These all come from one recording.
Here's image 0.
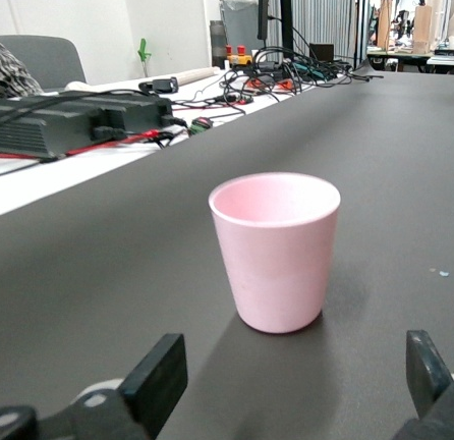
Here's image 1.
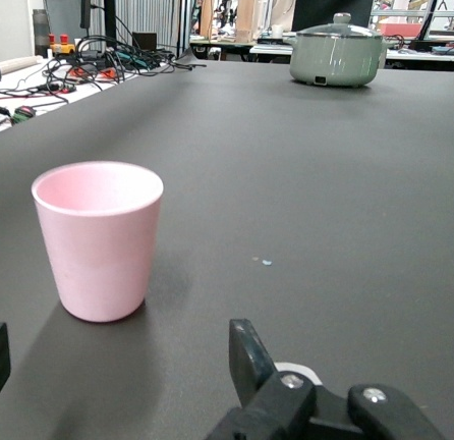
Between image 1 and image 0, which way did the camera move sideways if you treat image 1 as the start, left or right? left
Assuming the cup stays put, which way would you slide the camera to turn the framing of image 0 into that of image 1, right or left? right
